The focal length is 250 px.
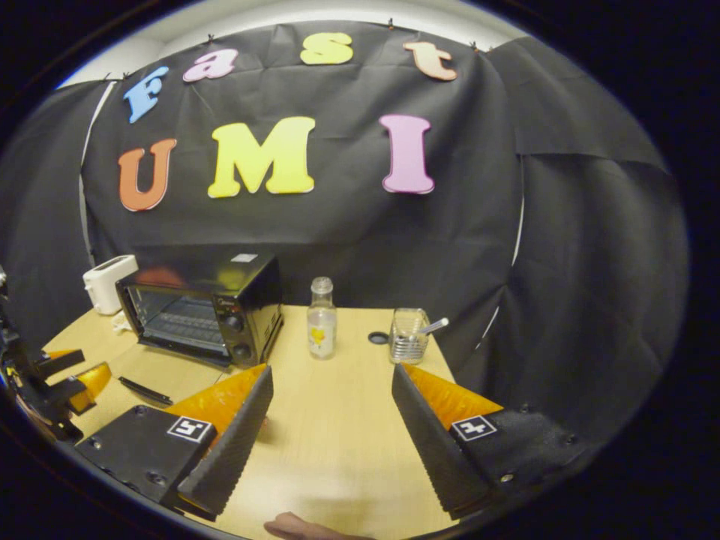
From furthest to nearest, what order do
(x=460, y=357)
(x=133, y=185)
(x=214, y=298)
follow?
(x=460, y=357), (x=133, y=185), (x=214, y=298)

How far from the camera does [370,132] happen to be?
61.6cm

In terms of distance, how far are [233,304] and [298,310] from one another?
0.341m

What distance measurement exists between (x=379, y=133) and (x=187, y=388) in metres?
0.882

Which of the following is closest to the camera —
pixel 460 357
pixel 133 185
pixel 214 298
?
pixel 214 298

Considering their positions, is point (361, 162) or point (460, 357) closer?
point (361, 162)

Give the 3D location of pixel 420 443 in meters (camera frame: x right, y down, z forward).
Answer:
(0.032, 0.091, 0.082)

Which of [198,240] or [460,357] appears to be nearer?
[198,240]

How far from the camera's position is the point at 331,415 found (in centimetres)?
33.7

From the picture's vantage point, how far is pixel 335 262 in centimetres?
74.6

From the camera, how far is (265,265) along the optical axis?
487 mm

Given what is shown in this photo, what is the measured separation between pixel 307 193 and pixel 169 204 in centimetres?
48.7

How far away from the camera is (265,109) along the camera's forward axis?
553mm

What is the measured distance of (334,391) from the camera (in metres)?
0.394

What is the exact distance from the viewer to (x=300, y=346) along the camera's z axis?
520 mm

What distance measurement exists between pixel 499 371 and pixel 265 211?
1039 millimetres

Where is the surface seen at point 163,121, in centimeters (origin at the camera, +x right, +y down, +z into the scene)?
(-66.8, -62.4, 47.2)

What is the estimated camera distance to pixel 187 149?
1.788 feet

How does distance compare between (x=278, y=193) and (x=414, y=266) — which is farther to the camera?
(x=414, y=266)

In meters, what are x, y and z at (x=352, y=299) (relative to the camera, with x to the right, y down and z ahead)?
(-0.025, 0.112, 0.793)

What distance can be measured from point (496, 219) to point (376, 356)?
0.635 m

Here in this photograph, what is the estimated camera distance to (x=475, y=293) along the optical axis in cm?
80.8
